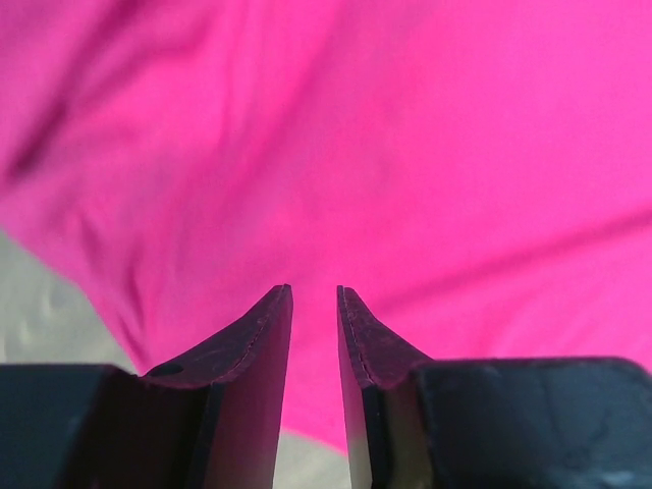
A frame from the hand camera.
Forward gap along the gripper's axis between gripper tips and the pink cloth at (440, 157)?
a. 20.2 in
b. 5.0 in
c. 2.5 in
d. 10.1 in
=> c
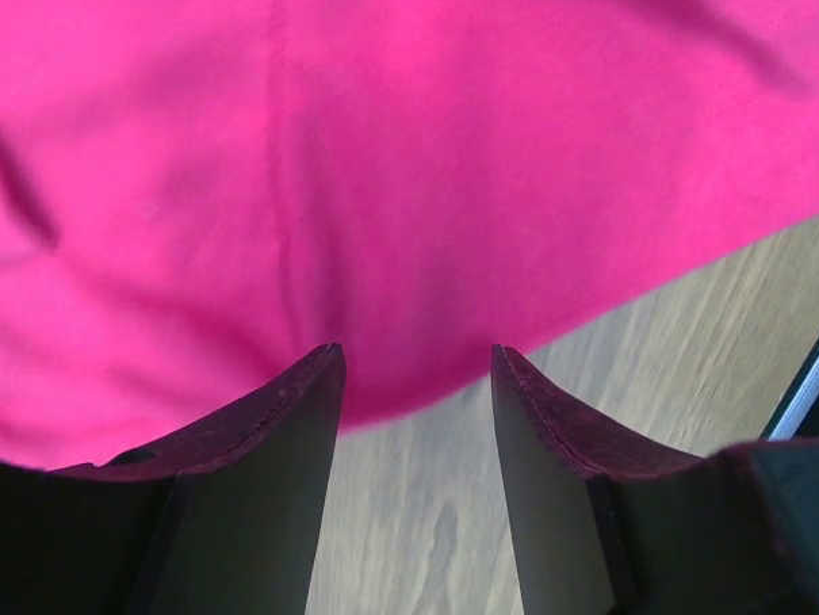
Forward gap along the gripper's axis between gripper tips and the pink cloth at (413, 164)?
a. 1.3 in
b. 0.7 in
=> a
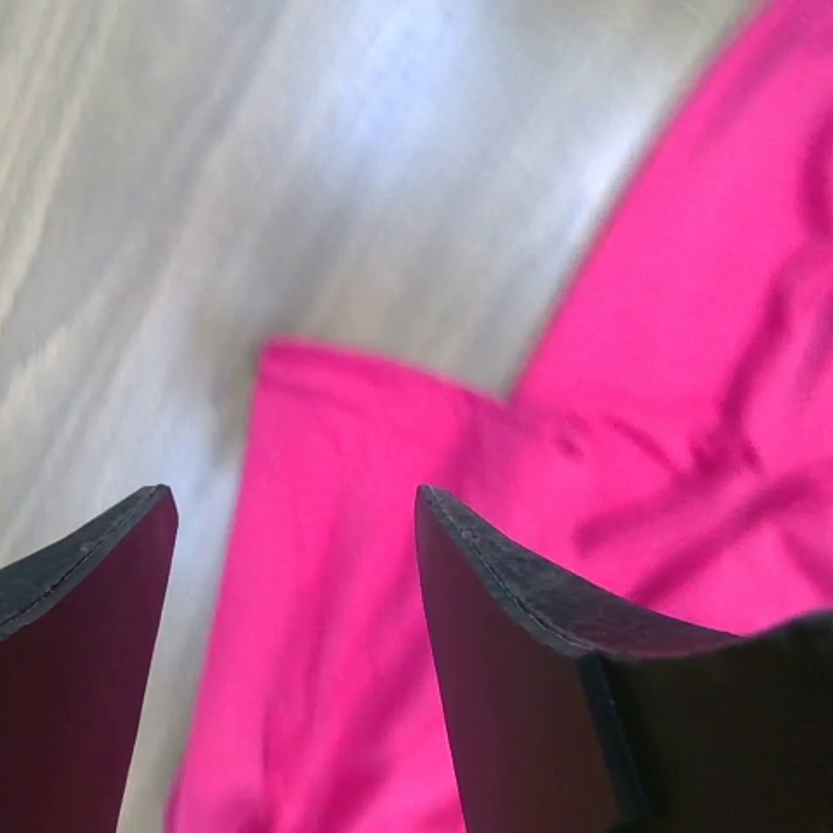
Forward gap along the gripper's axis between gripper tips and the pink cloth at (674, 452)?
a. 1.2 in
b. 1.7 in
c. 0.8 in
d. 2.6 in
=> d
